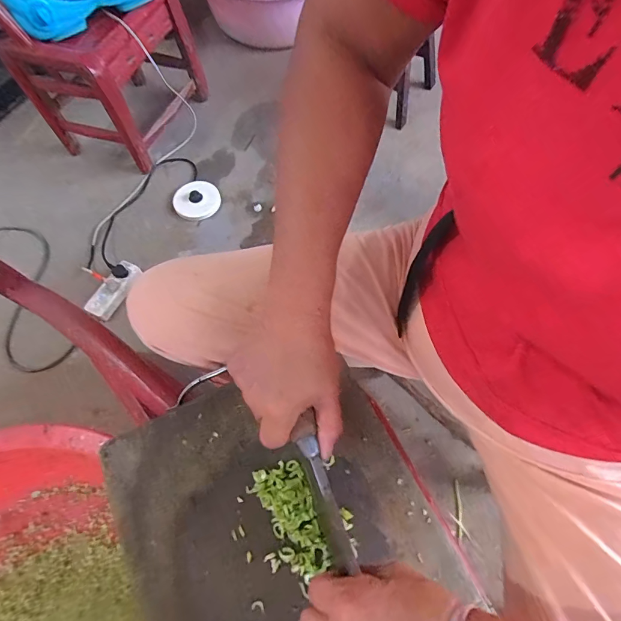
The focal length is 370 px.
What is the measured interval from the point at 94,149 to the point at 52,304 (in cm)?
74.9

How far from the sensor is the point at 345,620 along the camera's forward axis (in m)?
0.239

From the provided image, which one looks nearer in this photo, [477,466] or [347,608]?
[347,608]

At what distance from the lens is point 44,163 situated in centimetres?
104.9

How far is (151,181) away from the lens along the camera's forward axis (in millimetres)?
1039

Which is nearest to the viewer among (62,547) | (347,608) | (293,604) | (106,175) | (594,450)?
(347,608)

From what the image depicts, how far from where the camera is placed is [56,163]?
1.060 m

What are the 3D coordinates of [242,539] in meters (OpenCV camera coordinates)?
(-0.065, 0.217, 0.353)

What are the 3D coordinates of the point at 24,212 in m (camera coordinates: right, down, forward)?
(-0.776, -0.265, 1.008)

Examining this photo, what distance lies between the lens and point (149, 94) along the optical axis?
3.718 feet

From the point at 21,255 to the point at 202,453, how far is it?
35.37 inches

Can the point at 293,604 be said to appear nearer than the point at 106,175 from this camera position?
Yes

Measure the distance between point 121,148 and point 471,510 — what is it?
1.195 metres

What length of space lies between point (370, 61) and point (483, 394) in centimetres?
28.6

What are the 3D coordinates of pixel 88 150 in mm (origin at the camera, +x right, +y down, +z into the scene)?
(-626, -452, 1050)

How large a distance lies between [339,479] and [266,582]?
110mm

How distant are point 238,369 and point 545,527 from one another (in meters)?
0.341

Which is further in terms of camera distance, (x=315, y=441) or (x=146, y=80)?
(x=146, y=80)

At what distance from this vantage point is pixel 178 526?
358mm

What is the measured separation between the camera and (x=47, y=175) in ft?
3.412

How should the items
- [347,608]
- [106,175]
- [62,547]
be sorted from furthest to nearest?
[106,175]
[62,547]
[347,608]

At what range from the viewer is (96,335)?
469 mm

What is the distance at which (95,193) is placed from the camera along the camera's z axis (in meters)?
1.048
